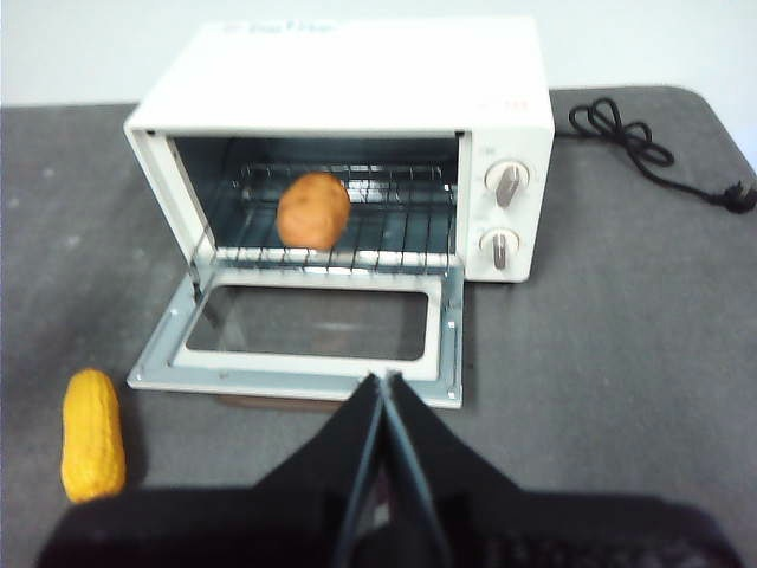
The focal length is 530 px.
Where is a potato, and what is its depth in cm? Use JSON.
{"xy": [314, 210], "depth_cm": 48.9}
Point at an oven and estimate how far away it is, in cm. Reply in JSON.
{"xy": [379, 71], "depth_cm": 49.2}
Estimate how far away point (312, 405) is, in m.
0.492
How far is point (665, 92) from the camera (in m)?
0.824
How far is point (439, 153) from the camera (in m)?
0.644
